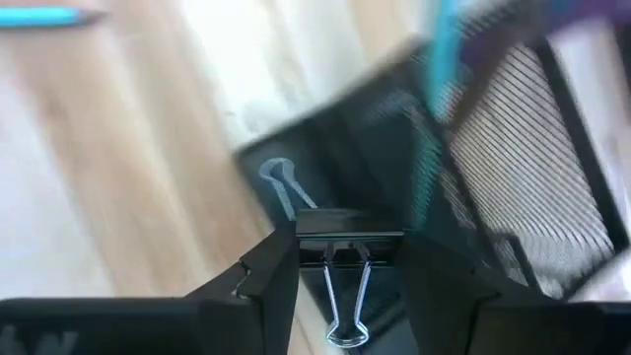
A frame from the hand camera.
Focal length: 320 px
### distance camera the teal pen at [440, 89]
The depth is 10.9 cm.

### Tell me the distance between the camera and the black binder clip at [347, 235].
That's 9.7 cm.

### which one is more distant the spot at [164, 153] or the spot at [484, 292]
The spot at [164, 153] is more distant.

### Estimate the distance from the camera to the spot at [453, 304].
The depth is 6.7 cm.

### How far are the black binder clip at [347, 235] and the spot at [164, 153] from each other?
roughly 11.4 cm

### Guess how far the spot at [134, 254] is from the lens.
Close to 15.9 cm.

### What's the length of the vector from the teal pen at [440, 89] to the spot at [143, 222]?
Around 14.9 cm, point to point.

